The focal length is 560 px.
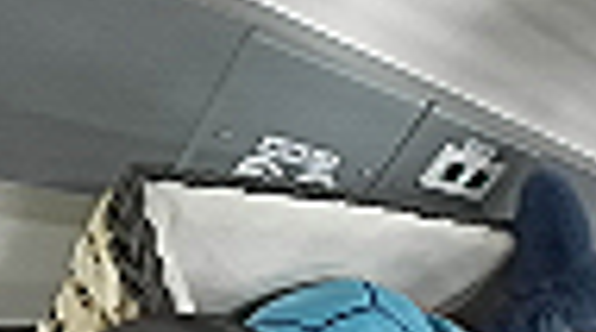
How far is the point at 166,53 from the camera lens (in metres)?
0.276

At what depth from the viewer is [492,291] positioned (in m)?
0.408

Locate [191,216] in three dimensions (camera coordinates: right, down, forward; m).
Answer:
(-0.049, 0.024, 0.266)

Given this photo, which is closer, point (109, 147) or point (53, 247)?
point (109, 147)

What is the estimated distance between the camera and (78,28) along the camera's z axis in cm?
25.7

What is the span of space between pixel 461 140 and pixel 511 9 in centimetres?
9.8

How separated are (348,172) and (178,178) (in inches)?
5.35

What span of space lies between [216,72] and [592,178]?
0.352 m

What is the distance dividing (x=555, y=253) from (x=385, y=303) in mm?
156

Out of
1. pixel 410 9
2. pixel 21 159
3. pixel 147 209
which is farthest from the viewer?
pixel 410 9

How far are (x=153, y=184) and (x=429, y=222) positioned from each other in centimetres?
17.4

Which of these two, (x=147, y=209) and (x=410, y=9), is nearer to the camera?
(x=147, y=209)

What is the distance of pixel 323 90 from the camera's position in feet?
1.038

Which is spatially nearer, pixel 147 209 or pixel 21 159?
pixel 147 209

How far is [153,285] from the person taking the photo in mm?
205

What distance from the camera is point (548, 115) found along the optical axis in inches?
18.28

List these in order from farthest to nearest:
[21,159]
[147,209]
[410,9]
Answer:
[410,9] > [21,159] > [147,209]

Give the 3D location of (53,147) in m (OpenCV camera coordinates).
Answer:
(-0.119, -0.009, 0.288)

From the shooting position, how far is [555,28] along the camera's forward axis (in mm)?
405

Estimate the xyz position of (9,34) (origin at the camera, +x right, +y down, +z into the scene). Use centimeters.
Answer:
(-12.1, -5.5, 25.0)

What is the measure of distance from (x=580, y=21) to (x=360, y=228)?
24.3cm

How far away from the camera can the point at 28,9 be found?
247mm

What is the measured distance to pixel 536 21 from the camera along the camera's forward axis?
15.53 inches
